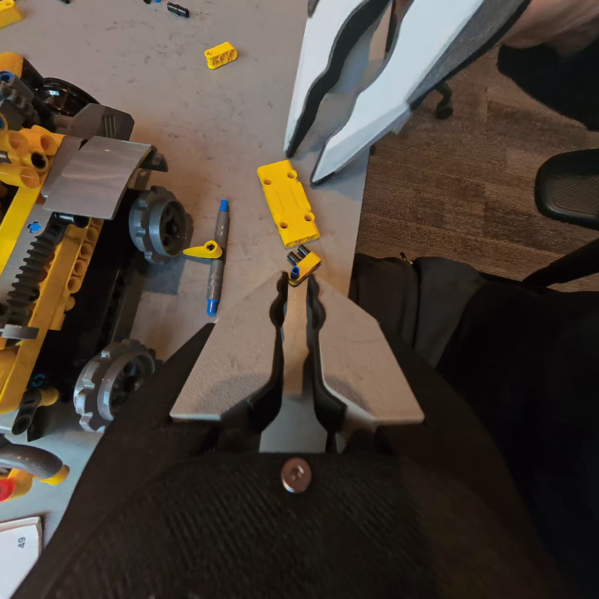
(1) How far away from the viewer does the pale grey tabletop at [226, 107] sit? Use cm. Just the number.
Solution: 18.1
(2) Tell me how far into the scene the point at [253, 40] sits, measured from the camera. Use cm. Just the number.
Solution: 19.8
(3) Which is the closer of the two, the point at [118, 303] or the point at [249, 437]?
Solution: point at [249, 437]
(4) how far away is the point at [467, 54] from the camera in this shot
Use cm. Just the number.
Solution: 10.8
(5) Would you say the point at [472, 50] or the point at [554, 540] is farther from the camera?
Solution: point at [554, 540]
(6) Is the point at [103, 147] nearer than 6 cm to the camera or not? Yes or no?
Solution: No
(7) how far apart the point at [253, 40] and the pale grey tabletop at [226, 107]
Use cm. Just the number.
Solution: 6.9
